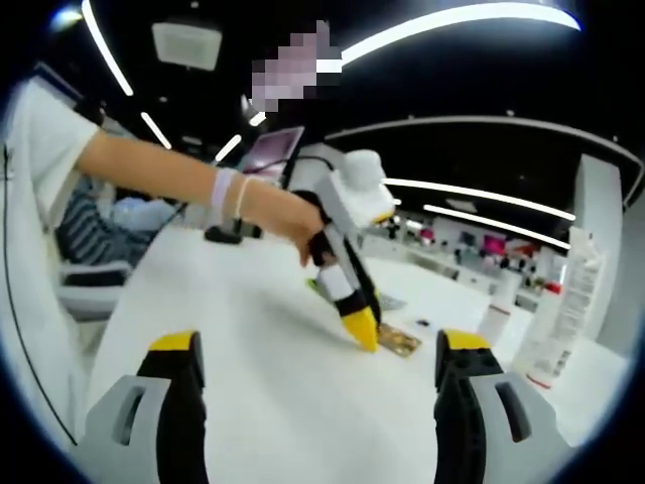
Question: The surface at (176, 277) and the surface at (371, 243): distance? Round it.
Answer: Around 295 centimetres, point to point.

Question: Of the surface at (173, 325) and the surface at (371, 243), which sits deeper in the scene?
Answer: The surface at (371, 243) is the more distant one.

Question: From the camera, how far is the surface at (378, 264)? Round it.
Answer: 75 centimetres or so.

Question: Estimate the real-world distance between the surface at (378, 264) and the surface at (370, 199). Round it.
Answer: Close to 58 centimetres.

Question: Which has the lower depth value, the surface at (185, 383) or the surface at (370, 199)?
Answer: The surface at (185, 383) is nearer.

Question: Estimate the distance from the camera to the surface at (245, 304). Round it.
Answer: It's 24 centimetres away.

